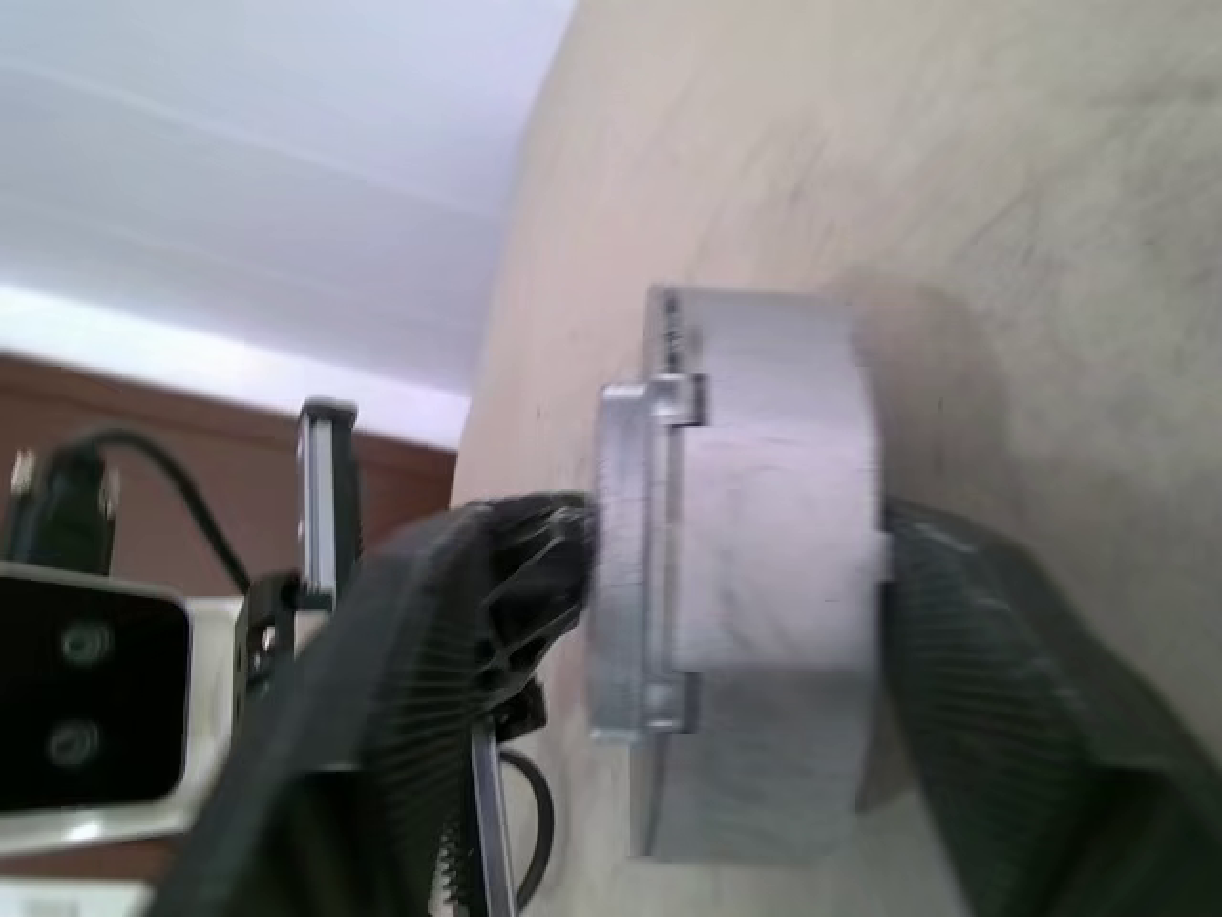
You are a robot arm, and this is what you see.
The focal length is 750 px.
**Exceeds 6 cm in width: the round grey metal assembly seen at (732, 660)?**
No.

**From where this photo was taken, how far away is the round grey metal assembly seen at (732, 660)?**
8.5 cm.

**The round grey metal assembly seen at (732, 660) length?**
7.8 cm.

